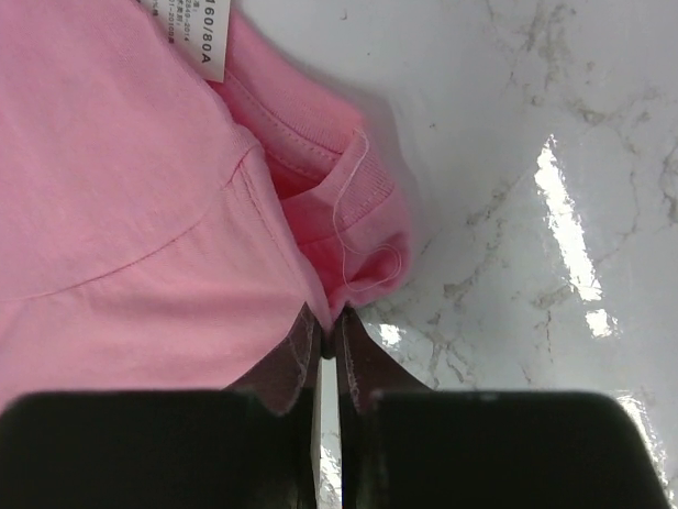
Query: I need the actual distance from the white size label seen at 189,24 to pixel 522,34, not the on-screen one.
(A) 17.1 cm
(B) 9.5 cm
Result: B
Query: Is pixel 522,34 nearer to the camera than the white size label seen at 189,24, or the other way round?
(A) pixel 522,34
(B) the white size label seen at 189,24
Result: A
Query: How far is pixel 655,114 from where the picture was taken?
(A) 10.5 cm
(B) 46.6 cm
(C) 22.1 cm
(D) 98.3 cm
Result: A
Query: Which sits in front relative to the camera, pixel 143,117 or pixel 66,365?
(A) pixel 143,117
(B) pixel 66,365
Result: A
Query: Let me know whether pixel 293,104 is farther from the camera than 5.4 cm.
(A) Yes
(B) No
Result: A
